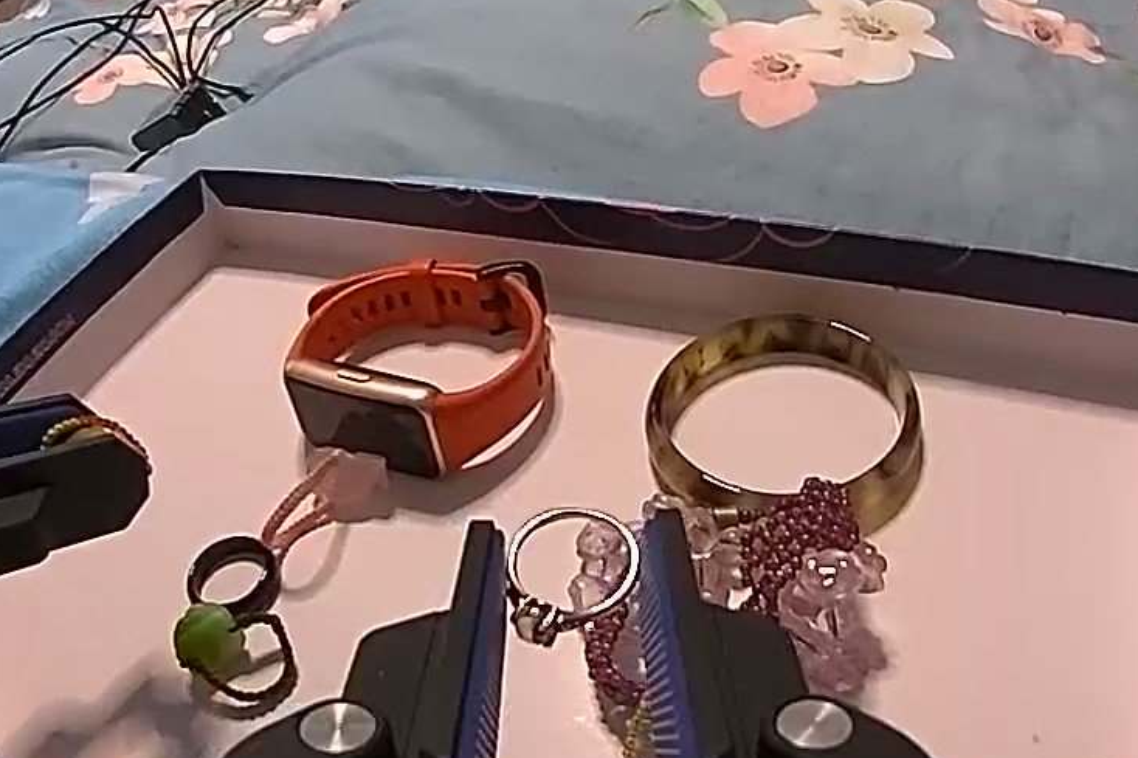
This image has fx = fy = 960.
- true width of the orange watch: 63 millimeters
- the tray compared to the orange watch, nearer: the tray
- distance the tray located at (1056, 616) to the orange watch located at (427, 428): 138 millimeters
